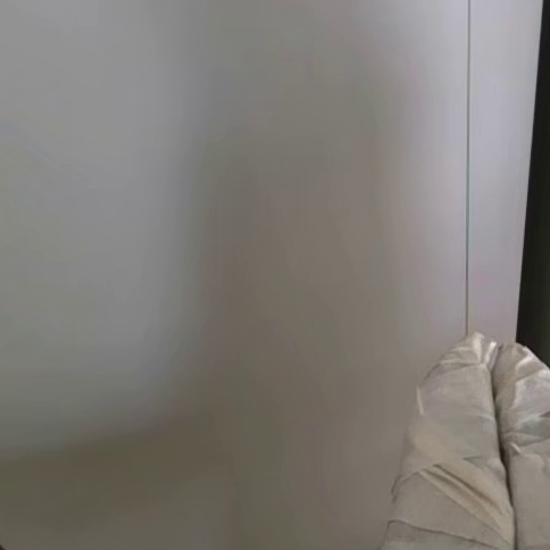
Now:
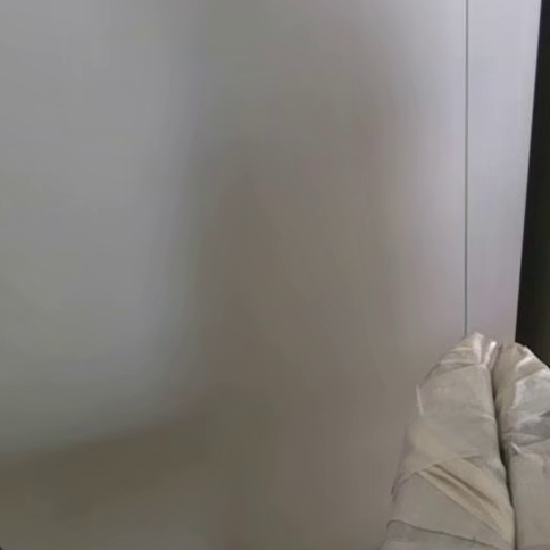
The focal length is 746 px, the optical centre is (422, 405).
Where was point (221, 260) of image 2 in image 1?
[222, 261]
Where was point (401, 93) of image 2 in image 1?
[403, 95]
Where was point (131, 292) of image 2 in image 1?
[132, 293]
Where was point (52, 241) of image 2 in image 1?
[54, 242]
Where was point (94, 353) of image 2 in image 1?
[96, 354]
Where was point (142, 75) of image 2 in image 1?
[145, 76]
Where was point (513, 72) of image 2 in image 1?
[514, 74]
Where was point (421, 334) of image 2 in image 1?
[421, 336]
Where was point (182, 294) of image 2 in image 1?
[183, 295]
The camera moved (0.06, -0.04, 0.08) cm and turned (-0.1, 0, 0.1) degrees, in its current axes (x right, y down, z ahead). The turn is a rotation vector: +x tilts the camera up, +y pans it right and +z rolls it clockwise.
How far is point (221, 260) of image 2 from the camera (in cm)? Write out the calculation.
Same point in image 1: (222, 261)
Lens distortion: small
Without the rotation = (222, 261) rotated by (0.1, 0, -0.1) degrees = (222, 260)
Shift in x = 222 - 221 = 1 px, too small to triangulate
Estimated depth ≈ 52.4 cm
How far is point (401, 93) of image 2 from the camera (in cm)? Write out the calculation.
Same point in image 1: (403, 95)
Lens distortion: small
Without the rotation = (403, 95) rotated by (0.1, 0, -0.1) degrees = (402, 94)
Shift in x = 402 - 401 = 1 px, too small to triangulate
Estimated depth ≈ 52.4 cm
